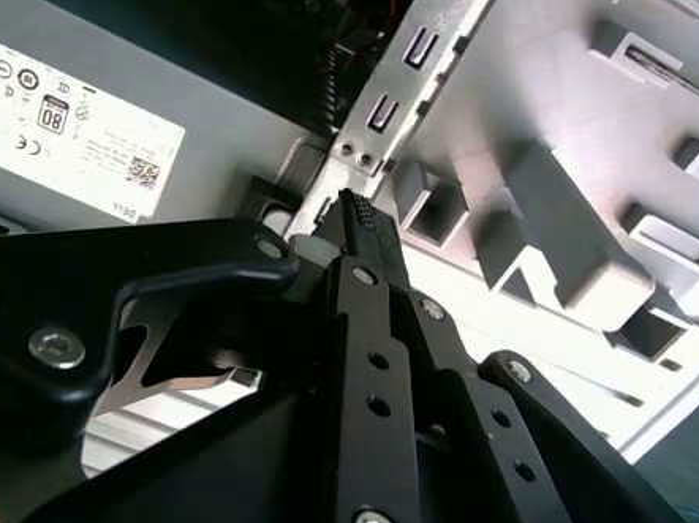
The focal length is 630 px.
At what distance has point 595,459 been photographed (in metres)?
0.10

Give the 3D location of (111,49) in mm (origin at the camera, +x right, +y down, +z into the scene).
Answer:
(-75, -67, 193)

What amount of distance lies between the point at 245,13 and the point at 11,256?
0.855 ft

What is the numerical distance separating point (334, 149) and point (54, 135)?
96 mm

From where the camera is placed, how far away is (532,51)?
0.34 metres

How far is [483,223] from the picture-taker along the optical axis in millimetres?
398

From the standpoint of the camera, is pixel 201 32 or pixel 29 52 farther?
pixel 201 32

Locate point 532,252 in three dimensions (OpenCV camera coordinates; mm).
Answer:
(104, -5, 365)

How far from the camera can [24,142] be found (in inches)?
8.18

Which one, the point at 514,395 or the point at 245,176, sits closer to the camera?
the point at 514,395

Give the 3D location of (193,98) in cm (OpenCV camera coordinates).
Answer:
(-5.1, -5.3, 20.1)

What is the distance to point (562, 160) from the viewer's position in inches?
14.82

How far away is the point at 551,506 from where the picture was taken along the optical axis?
0.08 metres

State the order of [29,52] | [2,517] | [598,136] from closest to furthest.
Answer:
[2,517], [29,52], [598,136]

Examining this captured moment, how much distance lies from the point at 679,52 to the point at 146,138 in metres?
0.29

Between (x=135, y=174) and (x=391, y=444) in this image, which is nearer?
(x=391, y=444)

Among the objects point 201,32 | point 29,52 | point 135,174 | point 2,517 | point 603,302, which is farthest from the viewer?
point 603,302

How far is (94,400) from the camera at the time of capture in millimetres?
73

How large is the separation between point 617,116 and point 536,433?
0.30 metres

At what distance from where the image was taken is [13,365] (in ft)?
0.23

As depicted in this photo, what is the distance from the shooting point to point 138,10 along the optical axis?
0.22 meters

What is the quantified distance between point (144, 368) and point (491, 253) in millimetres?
317
